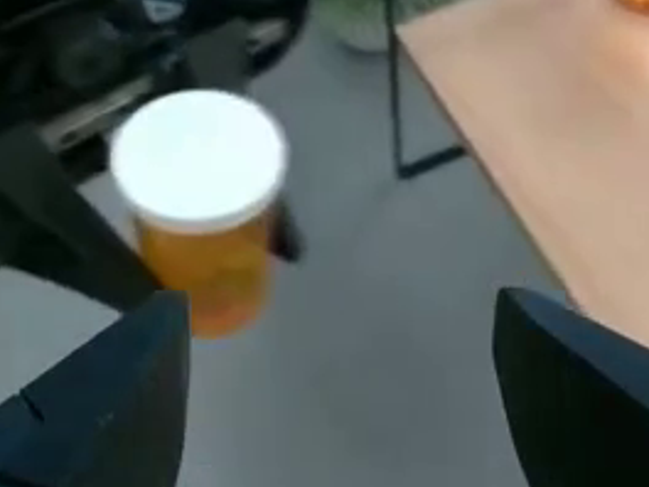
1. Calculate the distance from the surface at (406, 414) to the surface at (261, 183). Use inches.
That's roughly 12.8 inches.
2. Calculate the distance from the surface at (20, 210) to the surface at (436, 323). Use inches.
That's roughly 13.7 inches.
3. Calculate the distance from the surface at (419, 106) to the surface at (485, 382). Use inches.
That's roughly 8.8 inches.
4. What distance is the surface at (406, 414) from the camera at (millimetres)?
Around 498 millimetres.
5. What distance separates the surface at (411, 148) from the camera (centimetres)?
Roughly 59.9 centimetres from the viewpoint.
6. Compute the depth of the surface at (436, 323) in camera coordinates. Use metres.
Its depth is about 0.526 metres.
